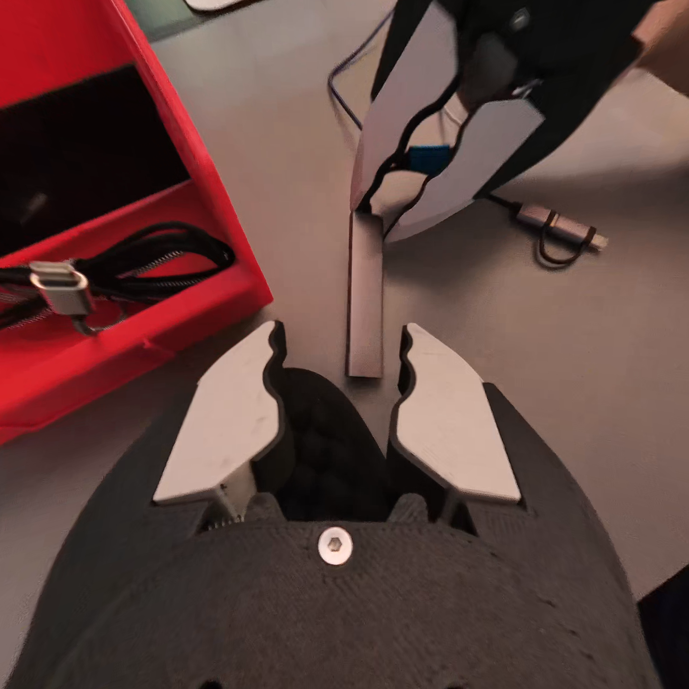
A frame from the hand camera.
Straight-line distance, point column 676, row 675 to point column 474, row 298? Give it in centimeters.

Approximately 23.4 cm.

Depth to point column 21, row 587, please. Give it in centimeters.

It's roughly 14.9 cm from the lens.

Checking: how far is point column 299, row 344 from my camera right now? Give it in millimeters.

Close to 187 mm.

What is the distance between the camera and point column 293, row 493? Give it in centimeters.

Close to 14.1 cm.

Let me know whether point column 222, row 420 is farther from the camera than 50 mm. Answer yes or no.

yes

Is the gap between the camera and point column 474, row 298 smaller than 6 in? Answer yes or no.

no

